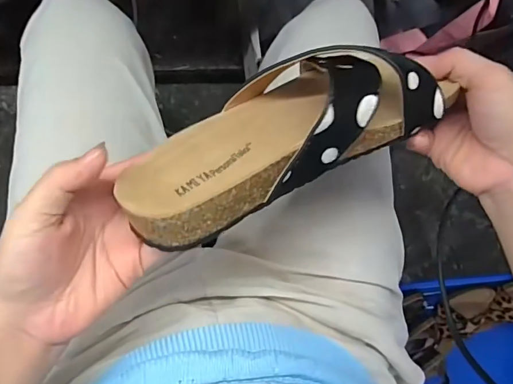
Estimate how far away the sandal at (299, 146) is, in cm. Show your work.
Endpoints: (128, 220), (424, 67)
Real size: about 21.2 cm
Apparent size = sqrt((424 - 128)^2 + (220 - 67)^2) = 333 px
Focal length: about 430 px
Distance from the camera = focal length * real size / apparent size = 430 * 21.2 / 333 = 27.4 cm
